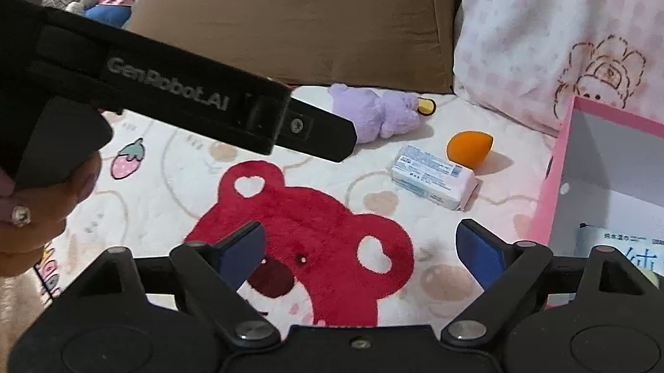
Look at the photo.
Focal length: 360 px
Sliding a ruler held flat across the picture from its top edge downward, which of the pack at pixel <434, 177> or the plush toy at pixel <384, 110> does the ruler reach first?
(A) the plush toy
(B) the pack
(A)
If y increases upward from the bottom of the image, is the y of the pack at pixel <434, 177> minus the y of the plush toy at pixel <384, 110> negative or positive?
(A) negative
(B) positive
(A)
